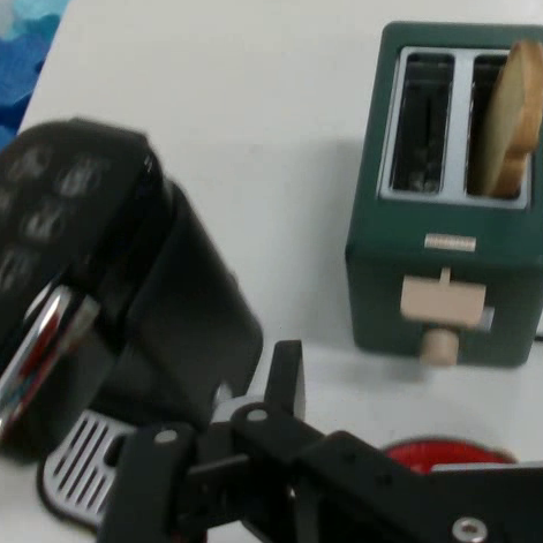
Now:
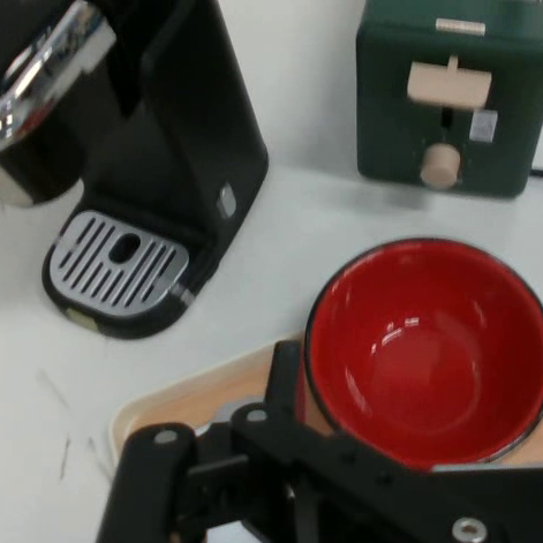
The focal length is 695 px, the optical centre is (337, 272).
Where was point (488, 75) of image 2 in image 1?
[482, 288]
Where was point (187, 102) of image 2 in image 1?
[177, 329]
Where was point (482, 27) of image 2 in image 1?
[472, 241]
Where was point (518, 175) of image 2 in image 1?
[518, 354]
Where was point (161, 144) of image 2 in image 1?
[153, 373]
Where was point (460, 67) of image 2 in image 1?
[453, 279]
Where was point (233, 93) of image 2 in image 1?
[224, 296]
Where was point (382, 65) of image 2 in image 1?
[373, 273]
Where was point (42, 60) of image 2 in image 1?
[24, 355]
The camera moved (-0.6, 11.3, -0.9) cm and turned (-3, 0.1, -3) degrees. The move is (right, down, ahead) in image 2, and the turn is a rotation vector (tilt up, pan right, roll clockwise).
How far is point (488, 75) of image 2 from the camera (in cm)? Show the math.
Same point in image 1: (482, 288)
Lens distortion: small
With the camera's turn undone = (482, 288) rotated by (3, -0.1, 3) degrees = (481, 259)
Disparity in y = 259 - 75 = 184 px
Pixels from centre = 259 - 272 = -13 px
Depth = (focal length * move down - pixels from centre * move ahead) / disparity = (695 * 11.3 - (-13) * (-0.9)) / 184 = (7853.5 - 11.7) / 184 = 7841.8 / 184 = 42.6 cm
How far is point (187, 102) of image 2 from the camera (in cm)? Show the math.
Same point in image 1: (177, 329)
Lens distortion: small
With the camera's turn undone = (177, 329) rotated by (3, -0.1, 3) degrees = (174, 284)
Disparity in y = 284 - 102 = 182 px
Pixels from centre = 284 - 272 = 12 px
Depth = (focal length * move down - pixels from centre * move ahead) / disparity = (695 * 11.3 - 12 * (-0.9)) / 182 = (7853.5 - (-10.8)) / 182 = 7864.3 / 182 = 43.2 cm
